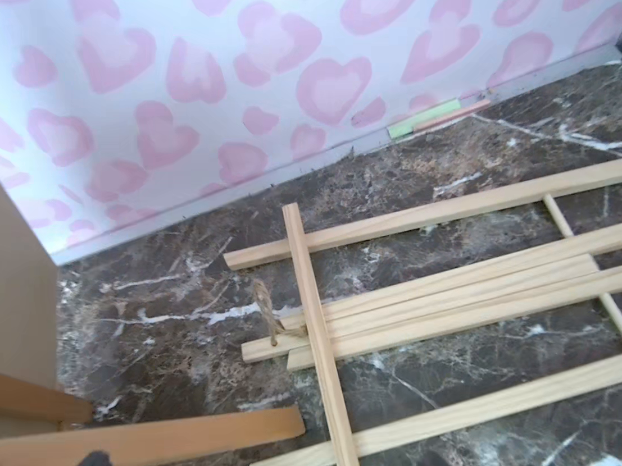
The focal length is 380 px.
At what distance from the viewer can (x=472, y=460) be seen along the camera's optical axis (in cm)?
27.6

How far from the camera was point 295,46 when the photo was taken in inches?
13.48

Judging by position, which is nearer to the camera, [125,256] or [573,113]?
[573,113]

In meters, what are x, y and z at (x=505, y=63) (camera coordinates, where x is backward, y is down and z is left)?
(-0.421, -0.157, -0.190)

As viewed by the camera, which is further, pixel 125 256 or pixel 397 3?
pixel 125 256

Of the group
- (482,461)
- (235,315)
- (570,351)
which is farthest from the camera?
(235,315)

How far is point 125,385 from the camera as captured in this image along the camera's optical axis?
1.125ft

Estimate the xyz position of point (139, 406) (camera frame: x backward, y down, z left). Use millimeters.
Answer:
(-331, 154, 164)

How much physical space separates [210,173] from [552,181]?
32.6 cm

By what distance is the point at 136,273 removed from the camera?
40.1cm

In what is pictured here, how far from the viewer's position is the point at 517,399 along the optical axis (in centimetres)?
27.6

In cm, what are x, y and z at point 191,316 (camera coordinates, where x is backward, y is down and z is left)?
(-36.4, 7.9, 12.2)

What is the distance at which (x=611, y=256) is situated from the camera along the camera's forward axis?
325mm

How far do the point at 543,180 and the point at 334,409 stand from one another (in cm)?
24.9

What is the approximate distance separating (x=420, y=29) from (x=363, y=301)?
0.23 meters

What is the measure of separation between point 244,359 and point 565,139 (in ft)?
1.12

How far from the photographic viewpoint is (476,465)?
0.27 metres

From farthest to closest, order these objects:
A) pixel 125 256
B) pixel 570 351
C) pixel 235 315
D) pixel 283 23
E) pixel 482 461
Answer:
pixel 125 256 → pixel 235 315 → pixel 283 23 → pixel 570 351 → pixel 482 461

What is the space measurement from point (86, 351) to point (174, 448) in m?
0.23

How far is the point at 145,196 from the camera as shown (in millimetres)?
431

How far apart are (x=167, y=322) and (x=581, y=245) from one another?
363 mm

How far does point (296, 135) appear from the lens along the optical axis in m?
0.42

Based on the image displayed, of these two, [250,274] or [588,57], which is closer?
[250,274]
